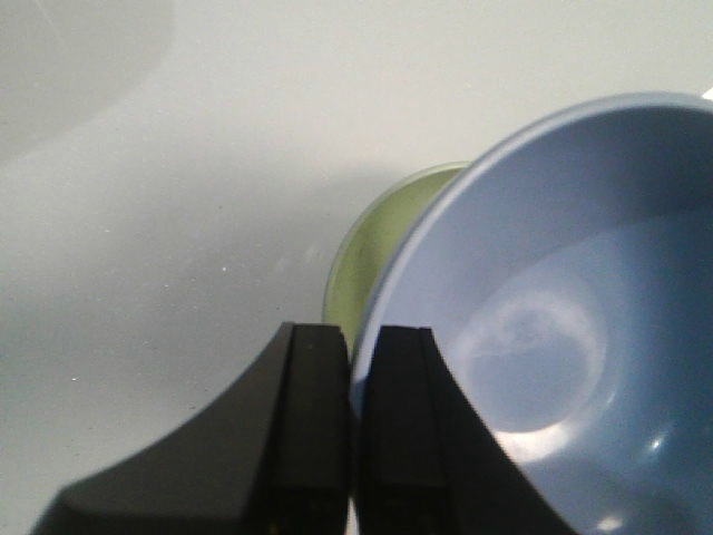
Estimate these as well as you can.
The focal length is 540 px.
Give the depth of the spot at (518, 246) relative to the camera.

approximately 15.4 centimeters

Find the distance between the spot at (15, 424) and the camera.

approximately 24.2 centimeters

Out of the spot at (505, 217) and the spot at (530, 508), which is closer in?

the spot at (530, 508)

